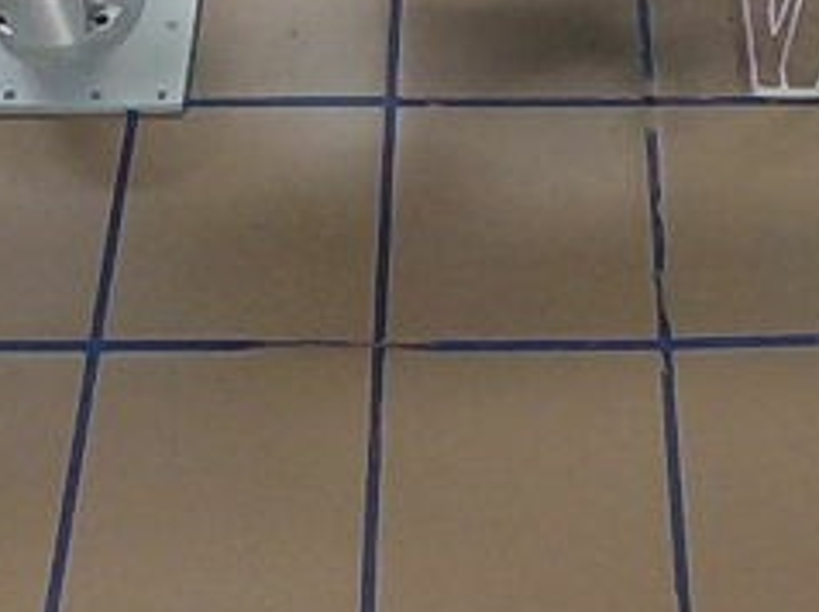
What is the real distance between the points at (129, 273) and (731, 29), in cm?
59.8
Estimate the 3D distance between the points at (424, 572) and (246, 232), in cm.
33.6
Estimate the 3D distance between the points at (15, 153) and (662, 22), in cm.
61.5
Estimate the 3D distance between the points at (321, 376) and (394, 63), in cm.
31.3
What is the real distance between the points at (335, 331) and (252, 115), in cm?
23.6
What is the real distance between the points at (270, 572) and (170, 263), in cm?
28.3
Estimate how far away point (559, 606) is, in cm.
95.7
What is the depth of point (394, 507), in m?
0.996
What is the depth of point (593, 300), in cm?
108.3
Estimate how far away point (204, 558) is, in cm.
97.8
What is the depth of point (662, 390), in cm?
104.1
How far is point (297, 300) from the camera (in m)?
1.084
